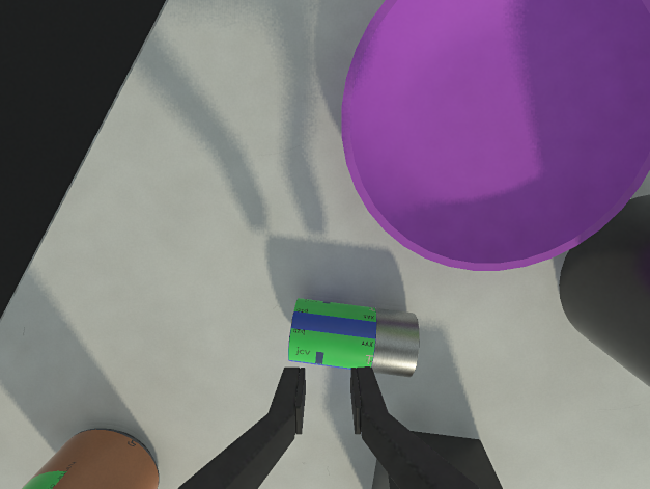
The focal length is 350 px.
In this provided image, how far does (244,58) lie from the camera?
0.134 metres

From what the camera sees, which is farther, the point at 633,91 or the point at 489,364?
the point at 489,364

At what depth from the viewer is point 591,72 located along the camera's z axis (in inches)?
4.79

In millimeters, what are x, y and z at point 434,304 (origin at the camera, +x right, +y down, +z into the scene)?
(49, 27, 155)

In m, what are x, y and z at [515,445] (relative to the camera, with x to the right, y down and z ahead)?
(0.093, 0.098, 0.171)

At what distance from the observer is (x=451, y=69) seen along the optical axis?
0.127 m

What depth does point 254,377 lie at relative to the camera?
0.170 metres

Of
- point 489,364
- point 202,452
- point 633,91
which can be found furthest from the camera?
point 202,452

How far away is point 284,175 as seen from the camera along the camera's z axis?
0.145 meters

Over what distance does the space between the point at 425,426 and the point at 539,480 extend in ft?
0.213

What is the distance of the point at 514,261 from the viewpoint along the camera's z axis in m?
0.127

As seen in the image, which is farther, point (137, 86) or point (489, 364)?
point (489, 364)

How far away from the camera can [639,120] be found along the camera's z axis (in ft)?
0.384

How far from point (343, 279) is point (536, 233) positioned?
0.077 metres

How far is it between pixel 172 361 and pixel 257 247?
0.073 metres

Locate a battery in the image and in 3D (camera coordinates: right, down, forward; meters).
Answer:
(354, 337), at (0.011, 0.036, 0.134)

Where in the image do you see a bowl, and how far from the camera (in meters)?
(502,120), 0.131 meters

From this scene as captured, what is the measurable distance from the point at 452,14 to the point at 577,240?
90 mm

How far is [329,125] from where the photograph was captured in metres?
0.139
